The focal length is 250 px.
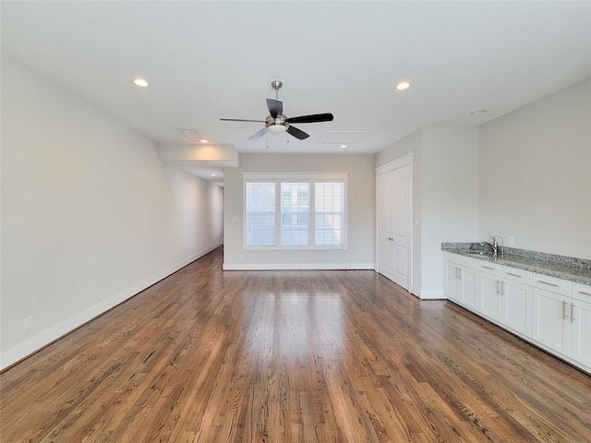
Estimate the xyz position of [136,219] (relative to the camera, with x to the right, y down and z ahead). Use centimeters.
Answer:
(-277, -4, 428)

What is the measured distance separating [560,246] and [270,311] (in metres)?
3.68

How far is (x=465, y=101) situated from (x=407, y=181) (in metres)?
1.60

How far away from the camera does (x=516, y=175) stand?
3.43 meters

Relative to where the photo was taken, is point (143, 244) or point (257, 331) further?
point (143, 244)

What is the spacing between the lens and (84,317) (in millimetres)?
3158

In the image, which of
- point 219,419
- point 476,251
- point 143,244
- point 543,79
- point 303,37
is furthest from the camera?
point 143,244

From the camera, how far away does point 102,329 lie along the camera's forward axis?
9.95 feet

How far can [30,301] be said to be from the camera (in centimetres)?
248

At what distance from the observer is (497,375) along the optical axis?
2.17m

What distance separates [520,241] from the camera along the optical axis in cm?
338

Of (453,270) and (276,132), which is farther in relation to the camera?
(453,270)

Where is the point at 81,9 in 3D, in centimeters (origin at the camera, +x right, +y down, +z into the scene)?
(-152, -151, 175)

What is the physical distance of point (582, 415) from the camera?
173 cm

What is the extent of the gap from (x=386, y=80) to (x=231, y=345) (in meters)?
3.32

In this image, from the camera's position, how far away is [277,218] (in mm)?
6133

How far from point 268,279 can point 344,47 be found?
4339 mm

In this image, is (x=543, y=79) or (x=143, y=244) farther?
(x=143, y=244)

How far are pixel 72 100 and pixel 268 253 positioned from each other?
4.39m

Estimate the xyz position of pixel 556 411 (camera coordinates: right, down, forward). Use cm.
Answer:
(187, 136, 177)

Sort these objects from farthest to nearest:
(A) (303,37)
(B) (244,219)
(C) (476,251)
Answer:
(B) (244,219), (C) (476,251), (A) (303,37)

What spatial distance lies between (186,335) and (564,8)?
4407 millimetres

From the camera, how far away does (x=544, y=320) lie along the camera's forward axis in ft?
8.18
